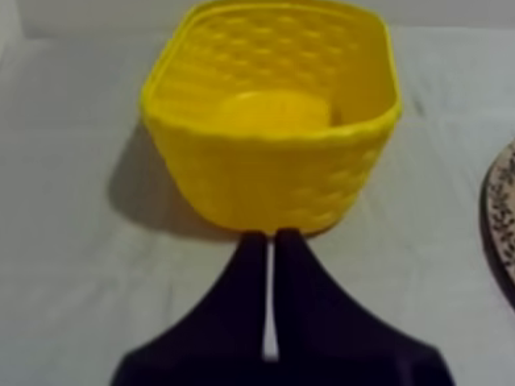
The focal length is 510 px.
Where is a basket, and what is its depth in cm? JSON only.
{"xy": [270, 106], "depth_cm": 54.2}
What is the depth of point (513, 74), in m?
0.601
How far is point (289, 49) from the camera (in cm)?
53.3
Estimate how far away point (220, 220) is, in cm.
40.1
